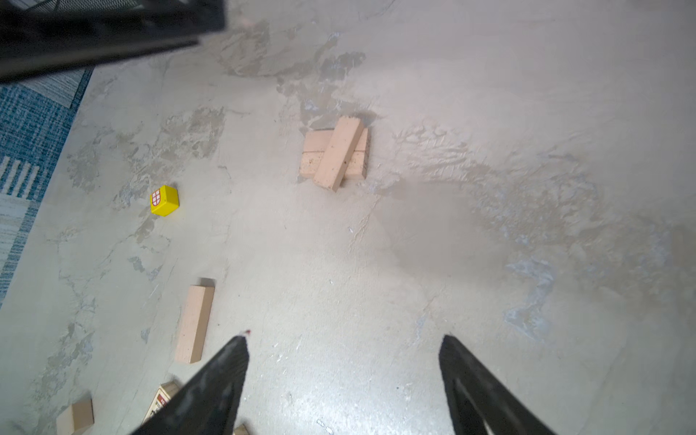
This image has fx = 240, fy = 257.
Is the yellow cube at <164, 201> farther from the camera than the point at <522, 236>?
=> yes
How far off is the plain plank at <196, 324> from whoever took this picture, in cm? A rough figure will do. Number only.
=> 27
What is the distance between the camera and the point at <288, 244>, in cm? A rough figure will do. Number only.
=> 28
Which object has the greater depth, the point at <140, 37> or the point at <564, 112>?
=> point at <564, 112>
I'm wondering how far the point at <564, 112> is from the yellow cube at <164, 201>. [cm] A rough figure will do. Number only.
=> 46
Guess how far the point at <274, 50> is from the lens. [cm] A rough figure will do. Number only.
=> 36
